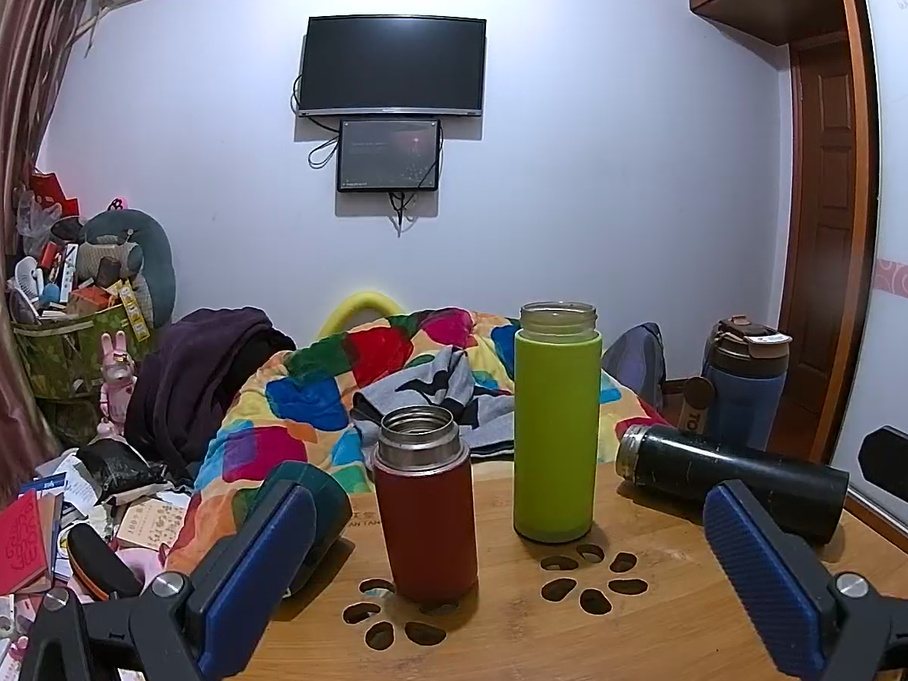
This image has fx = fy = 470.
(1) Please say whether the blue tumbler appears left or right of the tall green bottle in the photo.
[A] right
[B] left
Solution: A
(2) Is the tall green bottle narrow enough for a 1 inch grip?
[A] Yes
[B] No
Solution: B
